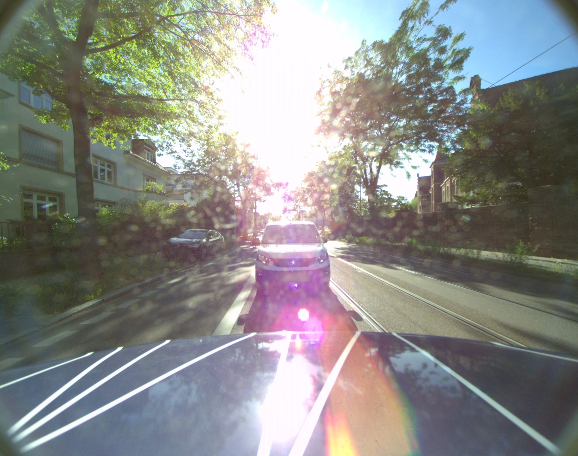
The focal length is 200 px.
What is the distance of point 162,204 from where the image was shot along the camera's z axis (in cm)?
1867

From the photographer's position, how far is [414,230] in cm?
1579

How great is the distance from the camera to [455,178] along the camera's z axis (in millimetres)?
15561

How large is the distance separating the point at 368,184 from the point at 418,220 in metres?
4.84

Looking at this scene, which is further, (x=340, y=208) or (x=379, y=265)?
(x=340, y=208)

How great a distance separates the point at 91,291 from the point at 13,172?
11227 millimetres

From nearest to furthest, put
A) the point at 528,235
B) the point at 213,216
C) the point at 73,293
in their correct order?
the point at 73,293 → the point at 528,235 → the point at 213,216

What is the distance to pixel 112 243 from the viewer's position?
986cm

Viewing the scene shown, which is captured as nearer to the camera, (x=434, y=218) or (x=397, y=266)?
(x=397, y=266)

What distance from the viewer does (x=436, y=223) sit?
13537 mm

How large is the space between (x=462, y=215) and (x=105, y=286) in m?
16.1

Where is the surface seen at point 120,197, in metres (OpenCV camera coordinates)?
(-14.07, -2.75, 16.89)

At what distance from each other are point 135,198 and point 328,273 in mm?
20862

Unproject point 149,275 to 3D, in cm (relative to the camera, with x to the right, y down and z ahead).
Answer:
(-494, 159, 711)

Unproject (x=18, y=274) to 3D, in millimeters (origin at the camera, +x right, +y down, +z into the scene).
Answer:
(-8509, 1396, 6363)

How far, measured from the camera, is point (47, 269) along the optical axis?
23.4 feet

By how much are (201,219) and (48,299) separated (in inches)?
964

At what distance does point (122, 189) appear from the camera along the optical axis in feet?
56.0

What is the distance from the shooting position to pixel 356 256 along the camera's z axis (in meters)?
11.5

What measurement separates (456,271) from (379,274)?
9.88 ft

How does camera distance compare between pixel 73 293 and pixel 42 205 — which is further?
pixel 42 205

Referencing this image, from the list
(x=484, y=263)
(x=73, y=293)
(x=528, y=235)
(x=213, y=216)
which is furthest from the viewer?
(x=213, y=216)

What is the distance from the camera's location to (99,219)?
1262cm
